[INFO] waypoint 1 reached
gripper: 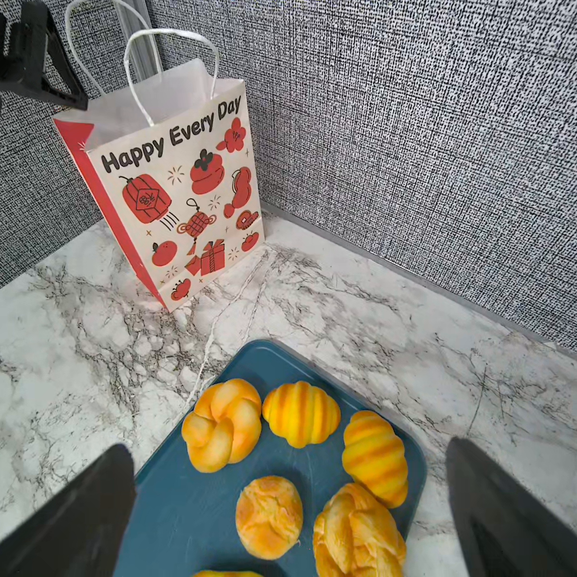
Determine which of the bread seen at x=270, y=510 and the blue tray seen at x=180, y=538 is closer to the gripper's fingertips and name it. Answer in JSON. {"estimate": "bread"}
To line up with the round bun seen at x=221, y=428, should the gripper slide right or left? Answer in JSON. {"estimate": "left"}
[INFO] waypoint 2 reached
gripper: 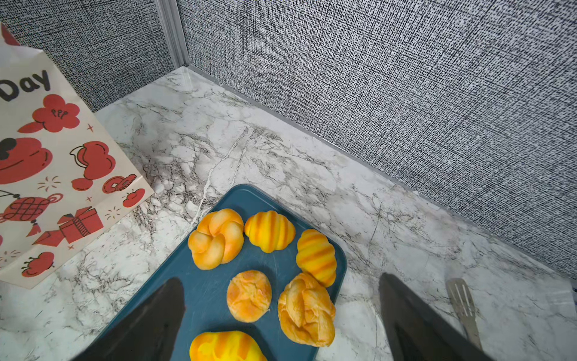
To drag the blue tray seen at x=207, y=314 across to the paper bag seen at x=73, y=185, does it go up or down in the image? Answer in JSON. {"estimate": "up"}
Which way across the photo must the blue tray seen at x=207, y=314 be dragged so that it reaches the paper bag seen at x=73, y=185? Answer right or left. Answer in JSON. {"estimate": "left"}
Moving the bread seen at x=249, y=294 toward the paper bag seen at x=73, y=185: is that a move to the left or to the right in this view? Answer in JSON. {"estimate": "left"}
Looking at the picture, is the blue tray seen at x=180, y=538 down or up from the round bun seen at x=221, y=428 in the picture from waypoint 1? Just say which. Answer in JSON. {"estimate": "down"}
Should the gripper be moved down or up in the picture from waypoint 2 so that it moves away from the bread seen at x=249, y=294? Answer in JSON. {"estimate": "up"}
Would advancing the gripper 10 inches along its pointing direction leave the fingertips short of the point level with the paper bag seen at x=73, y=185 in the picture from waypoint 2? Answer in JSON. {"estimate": false}
